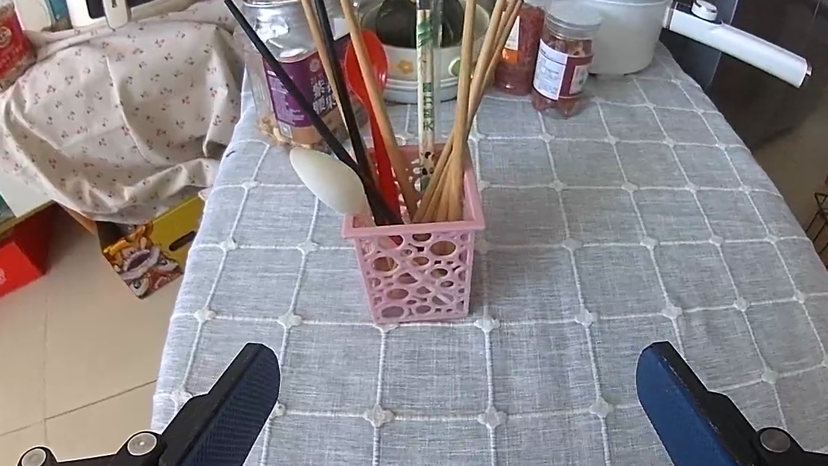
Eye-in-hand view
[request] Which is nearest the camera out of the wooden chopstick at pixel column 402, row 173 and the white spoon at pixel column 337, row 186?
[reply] The white spoon.
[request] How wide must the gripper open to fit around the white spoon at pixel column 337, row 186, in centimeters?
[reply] Approx. 2.4 cm.
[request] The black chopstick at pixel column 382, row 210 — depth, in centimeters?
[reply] Approx. 28.2 cm.
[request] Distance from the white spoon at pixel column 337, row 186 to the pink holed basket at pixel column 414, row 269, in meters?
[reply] Approx. 0.071 m.
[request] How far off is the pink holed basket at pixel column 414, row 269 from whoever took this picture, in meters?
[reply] Approx. 0.269 m.
